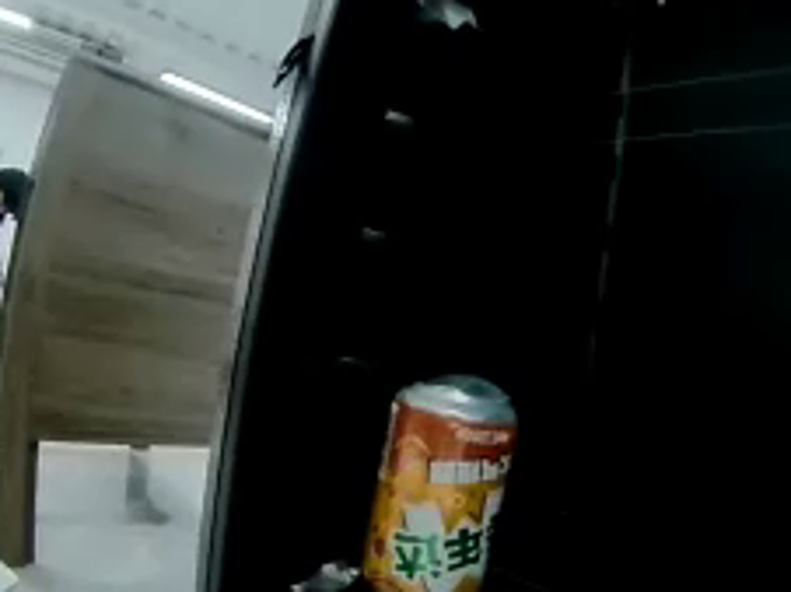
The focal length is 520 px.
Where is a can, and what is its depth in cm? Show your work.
Pixel: (449, 446)
Edge pixels: (379, 473), (502, 499)
Apparent span = √((502 − 379)² + (499 − 473)²) = 126 px
True span ≈ 5.9 cm
Depth = focal length × true span / apparent span = 520 × 5.9 / 126 = 24.3 cm
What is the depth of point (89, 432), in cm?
70.0
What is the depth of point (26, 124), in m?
3.675
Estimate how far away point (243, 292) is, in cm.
25.1
